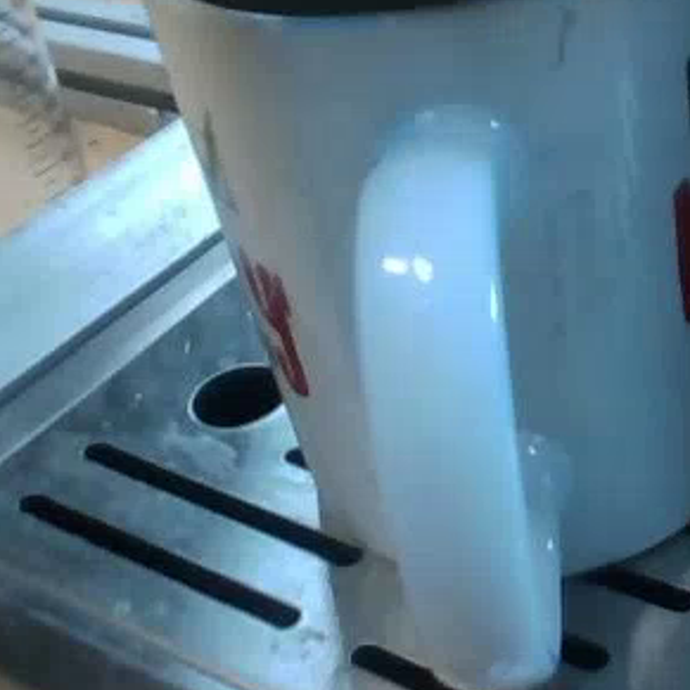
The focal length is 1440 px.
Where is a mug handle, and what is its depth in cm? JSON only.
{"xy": [454, 439], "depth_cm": 15.4}
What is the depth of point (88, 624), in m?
0.238
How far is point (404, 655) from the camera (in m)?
0.222
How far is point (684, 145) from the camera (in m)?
0.189
